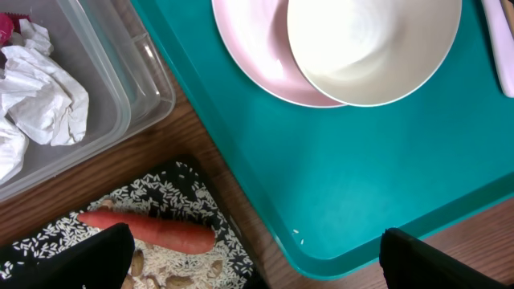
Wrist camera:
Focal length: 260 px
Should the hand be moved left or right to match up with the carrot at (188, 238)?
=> left
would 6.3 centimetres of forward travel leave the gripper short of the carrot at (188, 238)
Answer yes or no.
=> Yes.
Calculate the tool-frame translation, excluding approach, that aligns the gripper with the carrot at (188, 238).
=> Left: 6.5 centimetres; down: 11.4 centimetres.
